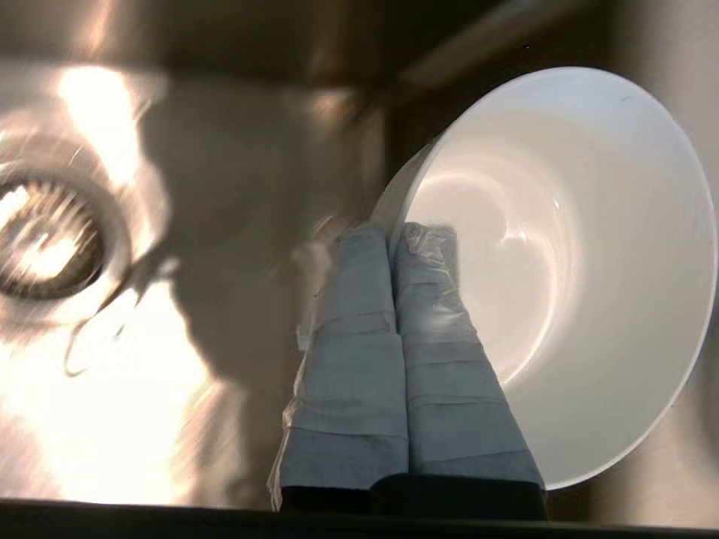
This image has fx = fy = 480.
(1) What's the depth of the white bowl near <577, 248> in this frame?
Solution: approx. 7.3 inches
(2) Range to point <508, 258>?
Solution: approx. 7.2 inches
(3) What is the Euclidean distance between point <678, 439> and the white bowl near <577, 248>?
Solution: approx. 4.8 inches
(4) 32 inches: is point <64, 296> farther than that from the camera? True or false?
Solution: false
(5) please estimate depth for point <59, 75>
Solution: approx. 12.1 inches
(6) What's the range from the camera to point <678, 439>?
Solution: approx. 9.1 inches
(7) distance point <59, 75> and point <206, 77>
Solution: approx. 3.7 inches
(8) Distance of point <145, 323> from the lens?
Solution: approx. 13.8 inches
